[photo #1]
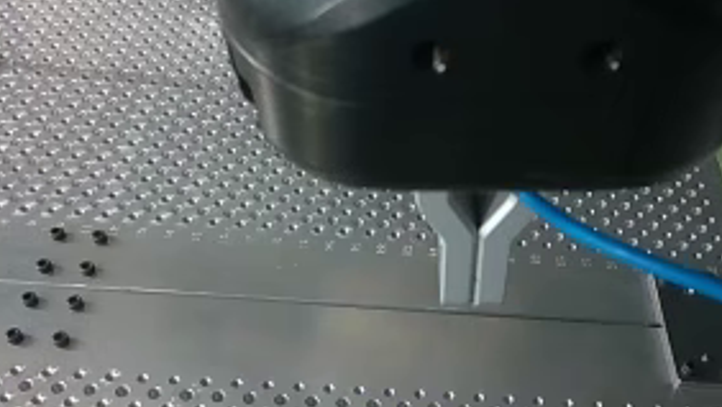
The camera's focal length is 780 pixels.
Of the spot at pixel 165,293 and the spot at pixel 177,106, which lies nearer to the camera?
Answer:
spot at pixel 165,293
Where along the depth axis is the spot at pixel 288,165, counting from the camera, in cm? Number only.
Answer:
65.8
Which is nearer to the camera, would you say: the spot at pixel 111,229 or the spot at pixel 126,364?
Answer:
spot at pixel 126,364
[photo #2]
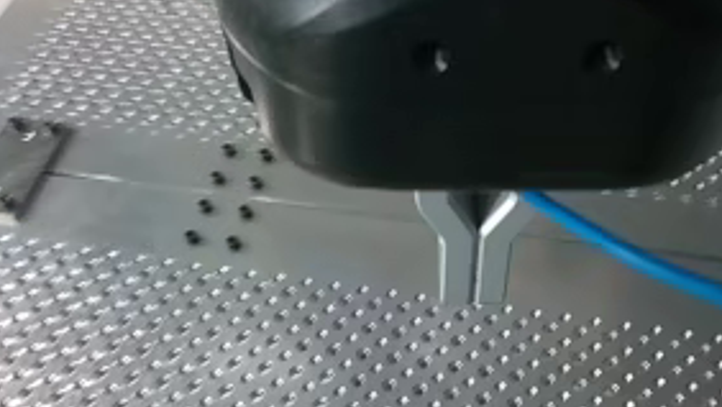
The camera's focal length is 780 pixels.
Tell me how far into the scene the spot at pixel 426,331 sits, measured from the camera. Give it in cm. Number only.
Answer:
51.2
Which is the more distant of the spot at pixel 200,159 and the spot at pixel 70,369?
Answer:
spot at pixel 200,159
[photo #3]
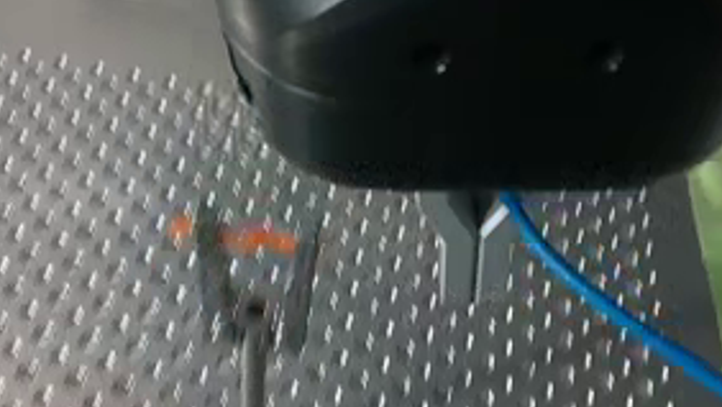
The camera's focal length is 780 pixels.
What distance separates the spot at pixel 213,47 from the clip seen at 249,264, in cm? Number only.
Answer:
15.9
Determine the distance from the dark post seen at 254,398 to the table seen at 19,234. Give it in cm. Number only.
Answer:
17.0
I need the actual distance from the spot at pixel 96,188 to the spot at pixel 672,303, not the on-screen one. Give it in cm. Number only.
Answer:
30.5
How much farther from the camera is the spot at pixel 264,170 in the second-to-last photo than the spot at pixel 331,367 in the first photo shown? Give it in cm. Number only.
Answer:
9.4
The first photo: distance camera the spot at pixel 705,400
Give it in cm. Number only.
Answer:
51.0
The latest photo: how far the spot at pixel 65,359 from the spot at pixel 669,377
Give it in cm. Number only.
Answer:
28.3
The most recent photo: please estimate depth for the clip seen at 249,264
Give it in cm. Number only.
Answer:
38.6
